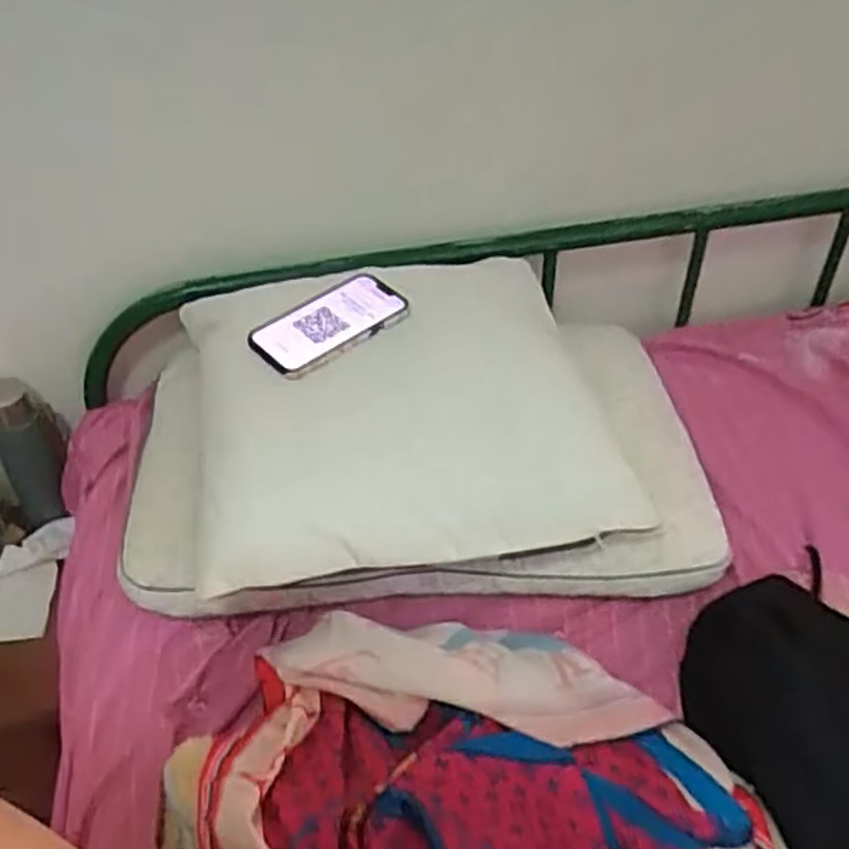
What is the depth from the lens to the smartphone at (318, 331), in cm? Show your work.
Edge pixels: (262, 360), (393, 288)
Physical size across the view ≈ 15.0 cm
Apparent size = sqrt((393 - 262)^2 + (360 - 288)^2) = 149 px
Focal length ≈ 830 px
Distance from the camera = focal length * physical size / apparent size = 830 * 15.0 / 149 = 83.6 cm
